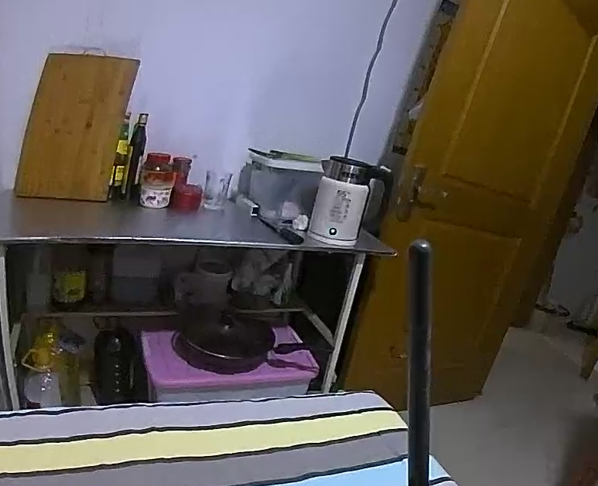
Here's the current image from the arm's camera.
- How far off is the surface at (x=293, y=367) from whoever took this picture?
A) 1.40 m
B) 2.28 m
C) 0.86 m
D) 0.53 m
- A
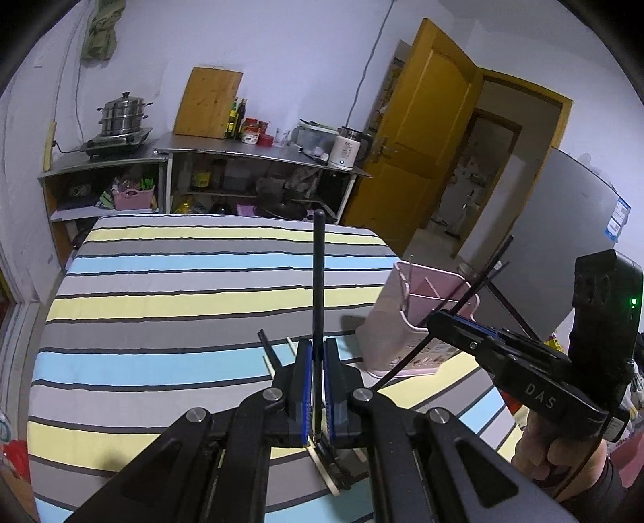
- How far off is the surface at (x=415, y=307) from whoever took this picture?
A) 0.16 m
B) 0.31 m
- B
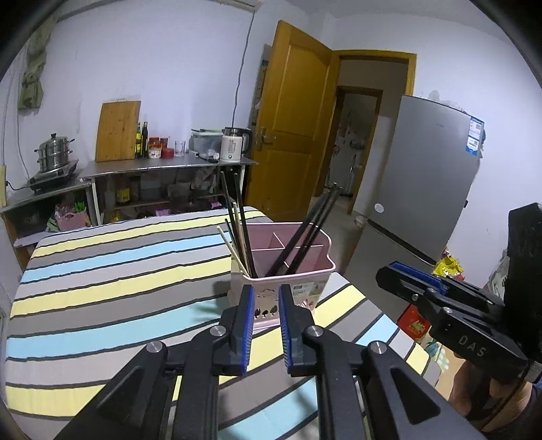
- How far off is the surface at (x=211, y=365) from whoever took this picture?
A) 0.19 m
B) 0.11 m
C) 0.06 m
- C
